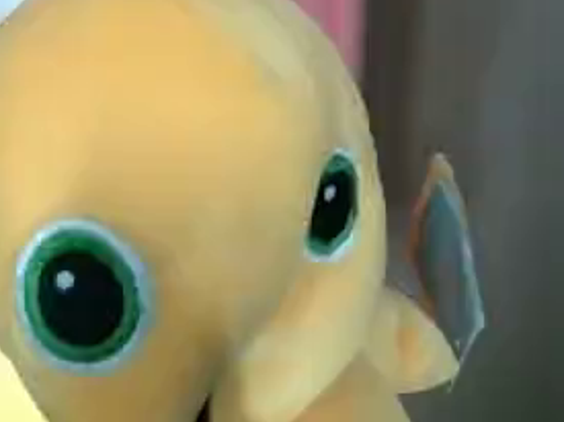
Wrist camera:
[request] Checking: how far is the spot at pixel (87, 291) from my camera right now (inches)? Format: JSON
[reply] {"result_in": 4.4}
[request] I want to know how far the spot at pixel (435, 216) is from the spot at pixel (474, 1). In inches, please. Format: JSON
[reply] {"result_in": 4.4}
[request] how far away is the spot at pixel (316, 363) from the camera in this shot
In inches, please. Format: JSON
[reply] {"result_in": 5.4}
[request] By what amount is the spot at pixel (435, 216) deeper than the spot at pixel (154, 87) (inches)? Format: JSON
[reply] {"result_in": 11.6}
[request] In the actual world, the spot at pixel (154, 87) is how far from the spot at pixel (68, 248) (inches)? Format: JSON
[reply] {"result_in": 1.1}
[request] Of the two, the spot at pixel (68, 248) and the spot at pixel (515, 31), which one is farther back? Format: JSON
[reply] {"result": "spot at pixel (515, 31)"}
[request] Looking at this photo, what's the depth of the spot at pixel (474, 1) (inches)? Format: JSON
[reply] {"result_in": 14.1}
[request] I want to know how far the spot at pixel (515, 31) is from the spot at pixel (87, 291). In inches, please. Format: JSON
[reply] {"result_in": 11.8}
